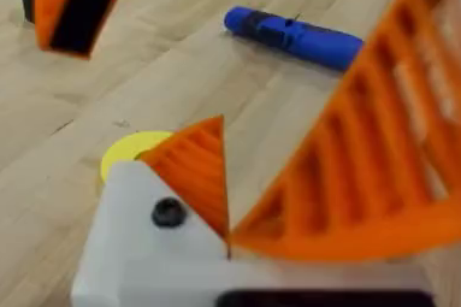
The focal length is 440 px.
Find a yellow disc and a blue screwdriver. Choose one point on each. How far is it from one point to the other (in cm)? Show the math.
Yellow disc: at (140, 141), depth ~ 39.2 cm
Blue screwdriver: at (327, 47), depth ~ 54.7 cm
Difference in the image plane ~ 23.0 cm
Depth difference = 54.7 - 39.2 = 15.5 cm
Total distance = sqrt(difference in the image plane**2 + depth difference**2) = sqrt(23.0**2 + 15.5**2) = 27.7 cm
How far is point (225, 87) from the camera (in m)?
0.51
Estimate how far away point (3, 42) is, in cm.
53.7
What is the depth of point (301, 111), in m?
0.48
